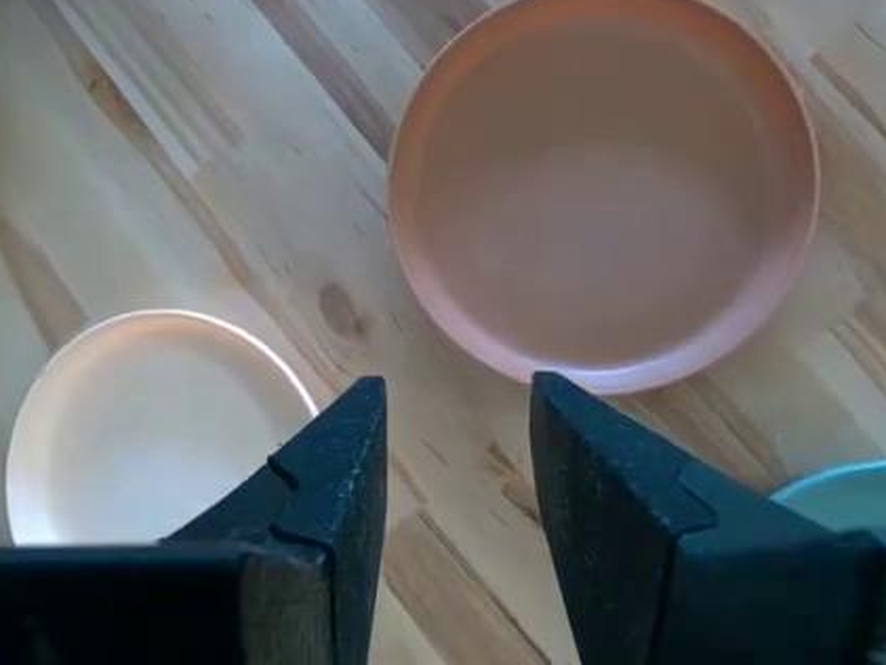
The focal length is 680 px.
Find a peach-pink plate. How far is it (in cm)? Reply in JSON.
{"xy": [605, 182], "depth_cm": 32.2}
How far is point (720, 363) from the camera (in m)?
0.310
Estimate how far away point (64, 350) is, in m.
0.365
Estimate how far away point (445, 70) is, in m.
0.327
